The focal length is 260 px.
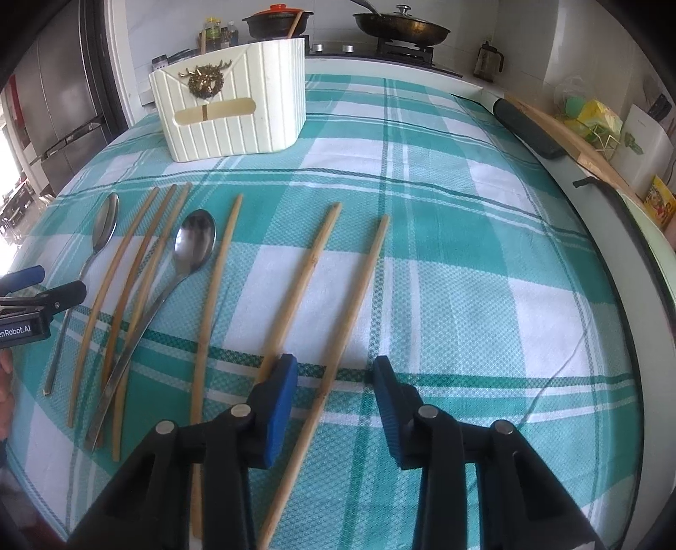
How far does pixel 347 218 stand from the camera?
185 mm

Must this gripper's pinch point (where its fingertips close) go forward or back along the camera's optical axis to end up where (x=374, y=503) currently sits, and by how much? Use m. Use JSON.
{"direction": "back", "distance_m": 0.040}

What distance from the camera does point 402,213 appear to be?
192 millimetres

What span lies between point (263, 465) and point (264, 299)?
0.324ft

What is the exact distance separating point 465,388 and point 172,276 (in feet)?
0.641

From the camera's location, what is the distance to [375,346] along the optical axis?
0.437 ft

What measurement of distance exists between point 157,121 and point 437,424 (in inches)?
25.99

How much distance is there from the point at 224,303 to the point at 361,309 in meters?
0.081

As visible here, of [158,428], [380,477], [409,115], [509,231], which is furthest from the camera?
[409,115]

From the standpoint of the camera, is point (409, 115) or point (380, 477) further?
point (409, 115)

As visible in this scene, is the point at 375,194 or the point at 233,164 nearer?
the point at 375,194

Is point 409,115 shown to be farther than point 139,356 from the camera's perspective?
Yes

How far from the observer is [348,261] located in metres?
0.164

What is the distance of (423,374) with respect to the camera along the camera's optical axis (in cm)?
12.5

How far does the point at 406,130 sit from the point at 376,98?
0.554ft

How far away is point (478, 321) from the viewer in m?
0.141

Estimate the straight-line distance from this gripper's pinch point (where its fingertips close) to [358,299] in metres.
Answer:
0.039

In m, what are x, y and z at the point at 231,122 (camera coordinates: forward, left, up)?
(0.208, 0.105, 0.174)

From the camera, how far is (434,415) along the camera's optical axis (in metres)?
0.073

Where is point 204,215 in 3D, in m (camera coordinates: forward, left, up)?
(0.153, 0.087, 0.052)

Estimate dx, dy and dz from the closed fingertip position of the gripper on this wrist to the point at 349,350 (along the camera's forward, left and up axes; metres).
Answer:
(0.002, -0.007, 0.007)

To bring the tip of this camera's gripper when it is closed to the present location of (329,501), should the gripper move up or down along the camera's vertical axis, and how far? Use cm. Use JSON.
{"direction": "down", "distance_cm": 5.8}

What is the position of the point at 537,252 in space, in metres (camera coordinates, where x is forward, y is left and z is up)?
(0.177, -0.182, 0.036)

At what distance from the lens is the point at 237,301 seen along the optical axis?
0.145 meters

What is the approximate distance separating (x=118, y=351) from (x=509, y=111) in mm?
656

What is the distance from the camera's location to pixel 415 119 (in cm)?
32.2

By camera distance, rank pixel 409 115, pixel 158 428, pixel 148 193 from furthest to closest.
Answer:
pixel 409 115
pixel 148 193
pixel 158 428
